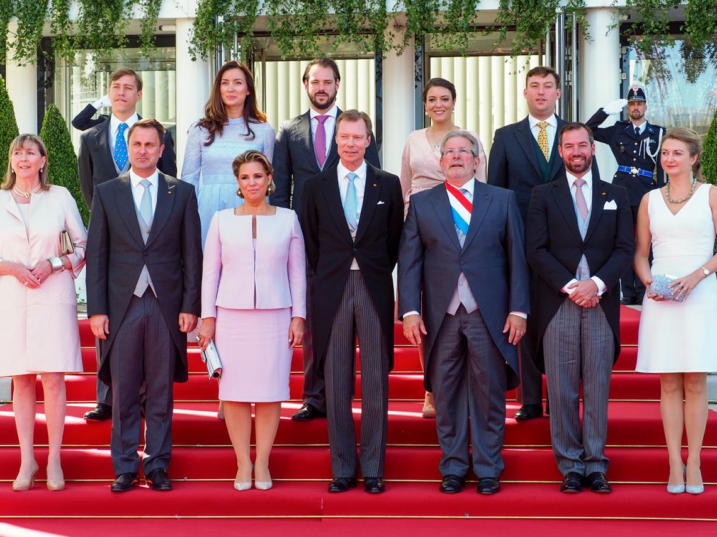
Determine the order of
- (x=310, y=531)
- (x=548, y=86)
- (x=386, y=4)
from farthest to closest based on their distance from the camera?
(x=386, y=4), (x=548, y=86), (x=310, y=531)

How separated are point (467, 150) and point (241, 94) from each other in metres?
1.29

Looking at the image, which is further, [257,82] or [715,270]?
[257,82]

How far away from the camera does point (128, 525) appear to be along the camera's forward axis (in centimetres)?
443

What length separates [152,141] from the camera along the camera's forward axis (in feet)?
15.7

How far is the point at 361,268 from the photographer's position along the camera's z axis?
15.3 feet

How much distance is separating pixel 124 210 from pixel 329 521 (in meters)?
1.83

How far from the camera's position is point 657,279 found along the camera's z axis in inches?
181

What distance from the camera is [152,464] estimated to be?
4678 millimetres

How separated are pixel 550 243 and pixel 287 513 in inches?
73.2

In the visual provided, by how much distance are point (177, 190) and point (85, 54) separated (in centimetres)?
553

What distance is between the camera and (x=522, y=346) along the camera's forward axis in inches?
198

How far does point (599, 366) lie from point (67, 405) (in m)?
3.13

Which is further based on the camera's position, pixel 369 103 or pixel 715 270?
pixel 369 103

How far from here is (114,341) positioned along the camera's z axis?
4660mm

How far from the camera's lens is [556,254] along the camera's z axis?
15.4 ft

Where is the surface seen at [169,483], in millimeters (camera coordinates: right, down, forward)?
(-943, 1070, 4667)

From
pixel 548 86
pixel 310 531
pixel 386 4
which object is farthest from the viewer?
pixel 386 4

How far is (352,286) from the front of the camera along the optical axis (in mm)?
4664

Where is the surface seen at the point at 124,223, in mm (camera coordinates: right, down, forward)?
(-1167, -224, 4672)

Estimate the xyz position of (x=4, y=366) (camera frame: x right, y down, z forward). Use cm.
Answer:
(-178, 49, 469)

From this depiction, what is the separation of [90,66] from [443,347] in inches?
254

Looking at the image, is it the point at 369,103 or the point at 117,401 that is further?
the point at 369,103
